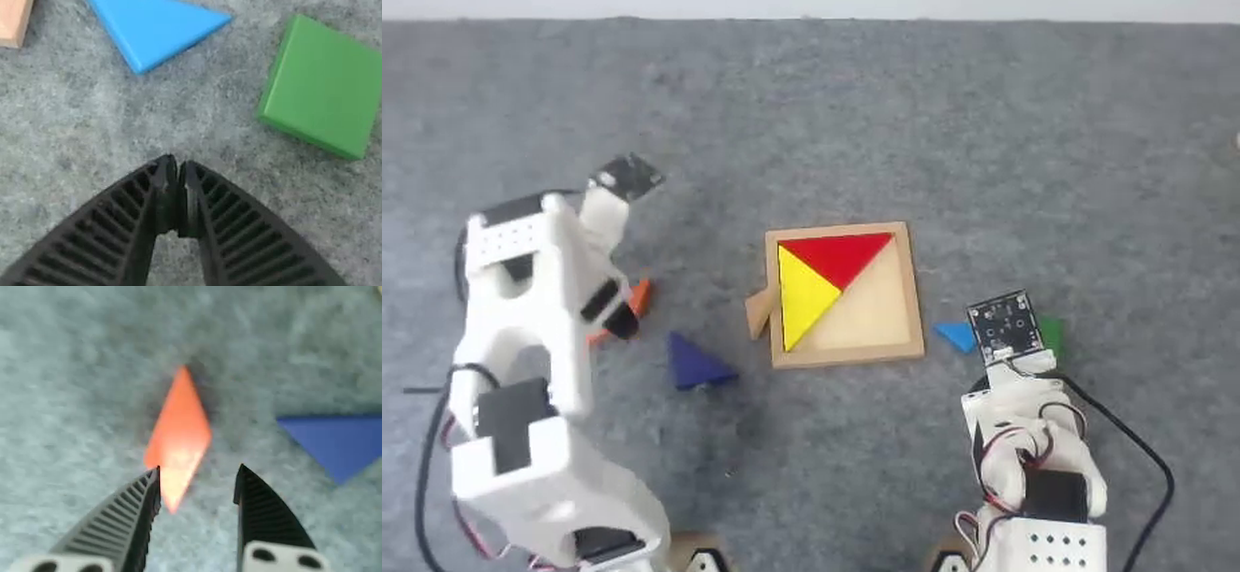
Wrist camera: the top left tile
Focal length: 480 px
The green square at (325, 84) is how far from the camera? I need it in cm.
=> Around 15.2 cm
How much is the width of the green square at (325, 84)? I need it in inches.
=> Around 1.4 in
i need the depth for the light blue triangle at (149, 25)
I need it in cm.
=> Around 14.4 cm
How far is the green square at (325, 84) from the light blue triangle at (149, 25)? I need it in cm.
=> Around 5.7 cm
